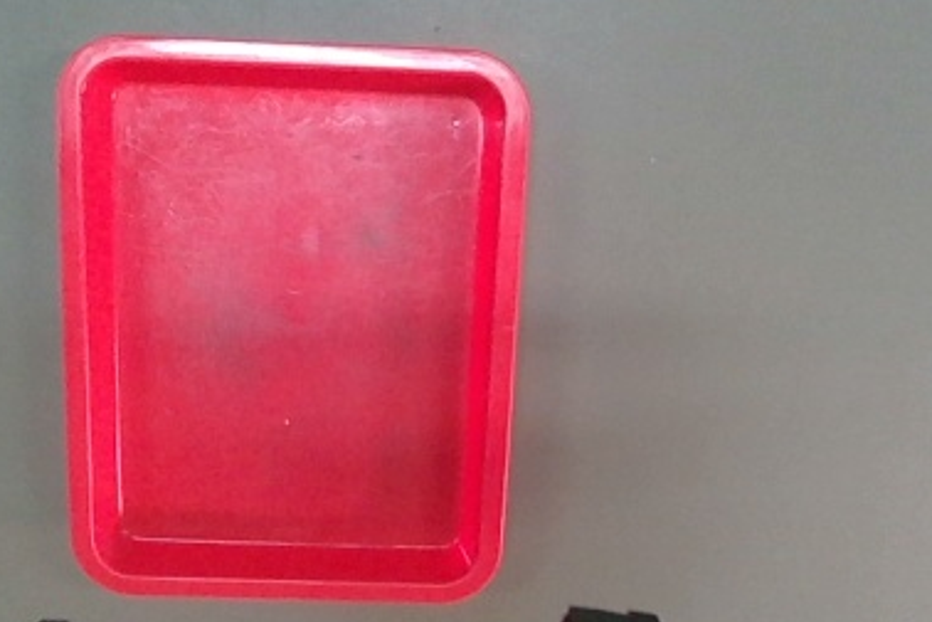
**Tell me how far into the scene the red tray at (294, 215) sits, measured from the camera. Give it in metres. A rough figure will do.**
0.57 metres

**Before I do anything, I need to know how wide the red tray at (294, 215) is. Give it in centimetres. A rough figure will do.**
26 centimetres

